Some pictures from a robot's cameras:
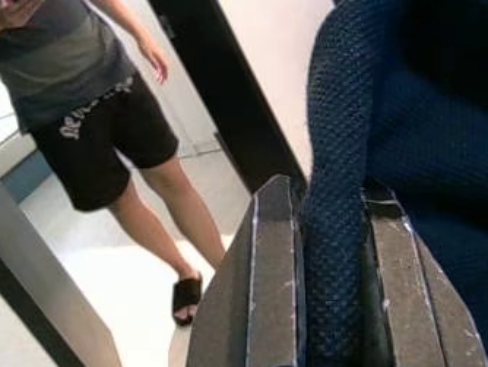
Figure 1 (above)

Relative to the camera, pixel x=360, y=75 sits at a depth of 84 mm.
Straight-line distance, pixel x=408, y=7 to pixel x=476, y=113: 23 mm.
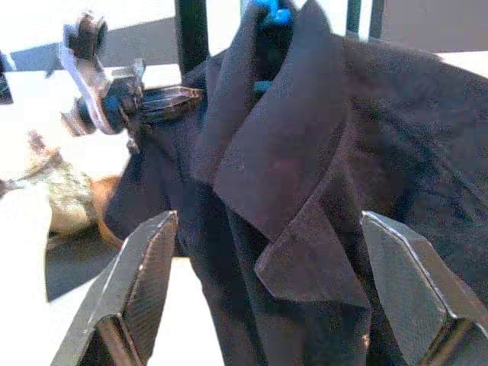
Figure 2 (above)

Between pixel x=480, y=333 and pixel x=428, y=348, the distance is 12 mm.
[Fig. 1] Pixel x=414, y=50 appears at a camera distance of 96 mm.
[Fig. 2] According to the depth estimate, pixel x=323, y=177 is 155 mm from the camera.
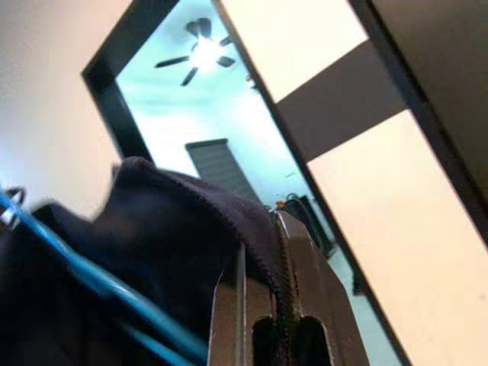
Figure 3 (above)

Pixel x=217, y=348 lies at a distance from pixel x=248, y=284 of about 14 mm.
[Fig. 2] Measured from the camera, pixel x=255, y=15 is 180 mm away.
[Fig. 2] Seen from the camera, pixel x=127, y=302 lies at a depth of 70 mm.
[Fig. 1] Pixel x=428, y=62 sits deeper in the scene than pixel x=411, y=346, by 31 mm.
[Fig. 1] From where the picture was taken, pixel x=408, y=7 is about 90 mm away.
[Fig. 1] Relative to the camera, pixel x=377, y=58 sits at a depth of 87 mm.
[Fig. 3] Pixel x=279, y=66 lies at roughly 967 mm from the camera.
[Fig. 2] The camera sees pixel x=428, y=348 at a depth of 71 mm.
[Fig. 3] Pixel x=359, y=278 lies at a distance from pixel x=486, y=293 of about 288 mm.
